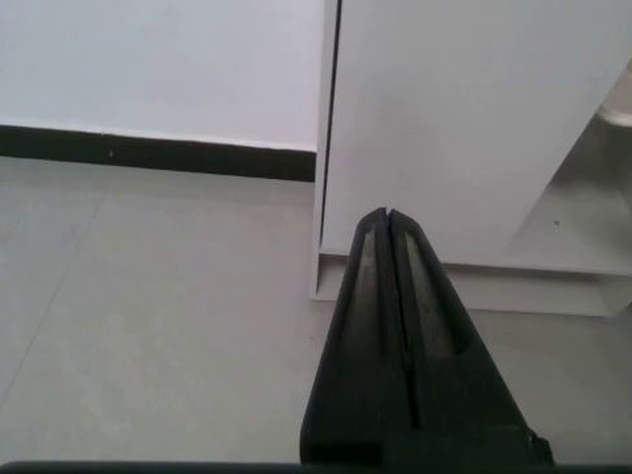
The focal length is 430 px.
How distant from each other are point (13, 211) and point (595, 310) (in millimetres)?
979

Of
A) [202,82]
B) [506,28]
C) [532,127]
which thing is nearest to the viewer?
[506,28]

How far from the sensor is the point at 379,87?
0.365 metres

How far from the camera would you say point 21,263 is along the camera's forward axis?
0.688 metres

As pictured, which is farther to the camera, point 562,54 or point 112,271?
point 112,271

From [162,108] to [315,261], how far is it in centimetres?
38.3

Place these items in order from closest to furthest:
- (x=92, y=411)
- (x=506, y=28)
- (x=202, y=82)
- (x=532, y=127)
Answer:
(x=506, y=28), (x=532, y=127), (x=92, y=411), (x=202, y=82)

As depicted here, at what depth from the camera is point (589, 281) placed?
68.9cm

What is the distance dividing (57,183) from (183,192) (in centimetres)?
21.5

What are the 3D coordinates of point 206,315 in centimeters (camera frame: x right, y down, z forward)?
(-16.2, 11.7, 65.0)

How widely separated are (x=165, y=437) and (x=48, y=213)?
0.429 meters

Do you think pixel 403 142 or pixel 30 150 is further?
pixel 30 150

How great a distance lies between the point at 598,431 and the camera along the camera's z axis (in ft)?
1.874

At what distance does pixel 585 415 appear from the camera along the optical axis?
0.585m

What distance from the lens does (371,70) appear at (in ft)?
1.158

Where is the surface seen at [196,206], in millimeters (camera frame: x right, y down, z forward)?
(-205, -54, 760)

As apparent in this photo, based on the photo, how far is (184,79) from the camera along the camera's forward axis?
2.236ft

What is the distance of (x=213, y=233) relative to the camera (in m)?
0.733

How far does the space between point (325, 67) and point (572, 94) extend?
219mm

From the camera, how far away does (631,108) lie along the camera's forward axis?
1.320ft

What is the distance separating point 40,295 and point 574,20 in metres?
0.741

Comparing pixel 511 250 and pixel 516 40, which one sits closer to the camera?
pixel 516 40

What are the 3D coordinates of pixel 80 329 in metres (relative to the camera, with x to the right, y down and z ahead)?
(-0.332, 0.132, 0.631)
